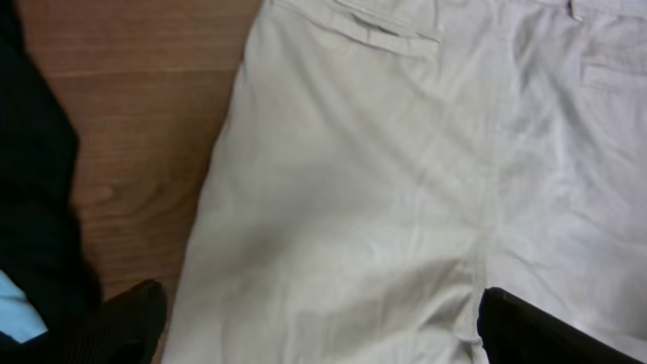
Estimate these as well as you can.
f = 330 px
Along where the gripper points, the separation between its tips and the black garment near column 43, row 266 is 115mm.
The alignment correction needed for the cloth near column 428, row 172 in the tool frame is 94mm to the right and 51mm down.
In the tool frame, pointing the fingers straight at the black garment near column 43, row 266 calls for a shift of 205mm to the left and 87mm down.
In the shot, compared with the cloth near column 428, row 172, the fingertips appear lower.
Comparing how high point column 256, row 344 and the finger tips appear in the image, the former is lower.
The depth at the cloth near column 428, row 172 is 299mm.
